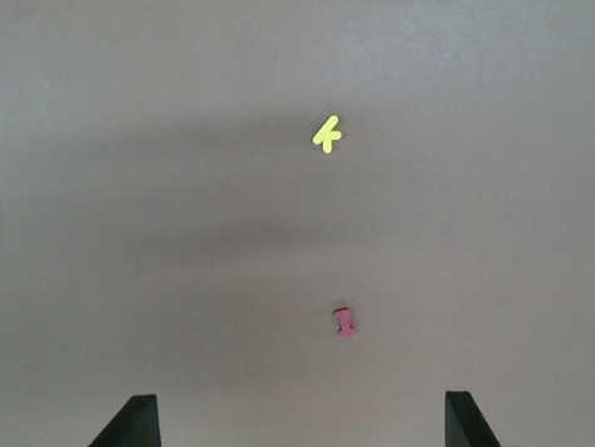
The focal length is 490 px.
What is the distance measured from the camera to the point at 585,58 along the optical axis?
44.3 centimetres

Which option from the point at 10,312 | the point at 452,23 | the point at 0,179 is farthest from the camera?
the point at 10,312

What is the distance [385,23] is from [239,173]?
8.02 inches

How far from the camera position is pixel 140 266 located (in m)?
0.54

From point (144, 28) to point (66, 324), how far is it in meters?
0.34

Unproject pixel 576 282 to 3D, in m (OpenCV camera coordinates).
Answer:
(0.303, 0.064, 0.506)

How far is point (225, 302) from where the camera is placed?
547 millimetres

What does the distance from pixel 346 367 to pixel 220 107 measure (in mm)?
317

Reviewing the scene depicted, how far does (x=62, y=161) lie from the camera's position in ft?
1.70

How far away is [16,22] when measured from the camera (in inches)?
18.99

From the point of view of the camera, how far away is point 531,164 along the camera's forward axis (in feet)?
1.56

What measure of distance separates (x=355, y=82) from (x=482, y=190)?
0.557 feet

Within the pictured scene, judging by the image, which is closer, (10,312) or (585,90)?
(585,90)

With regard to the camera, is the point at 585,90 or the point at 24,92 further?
the point at 24,92

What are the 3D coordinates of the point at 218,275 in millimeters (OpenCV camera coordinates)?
(-85, 56, 538)

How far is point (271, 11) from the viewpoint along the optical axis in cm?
45.9

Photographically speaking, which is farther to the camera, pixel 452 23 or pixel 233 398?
pixel 233 398

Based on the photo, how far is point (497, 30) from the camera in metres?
0.44

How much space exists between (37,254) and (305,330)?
0.999 ft

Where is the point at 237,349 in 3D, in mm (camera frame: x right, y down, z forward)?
(-68, 144, 562)

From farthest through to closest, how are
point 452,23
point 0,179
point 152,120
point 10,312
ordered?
point 10,312 → point 0,179 → point 152,120 → point 452,23

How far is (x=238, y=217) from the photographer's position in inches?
20.38

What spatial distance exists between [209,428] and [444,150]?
1.397 feet
